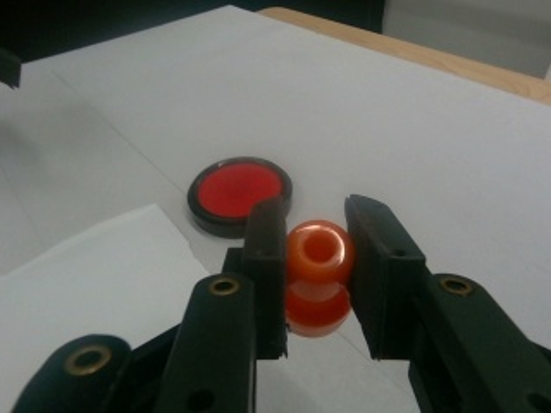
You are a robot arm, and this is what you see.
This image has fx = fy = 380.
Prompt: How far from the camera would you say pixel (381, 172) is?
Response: 271 mm

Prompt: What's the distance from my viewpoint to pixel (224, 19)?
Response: 542 mm

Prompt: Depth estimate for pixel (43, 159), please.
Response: 311 mm

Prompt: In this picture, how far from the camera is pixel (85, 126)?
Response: 346 mm

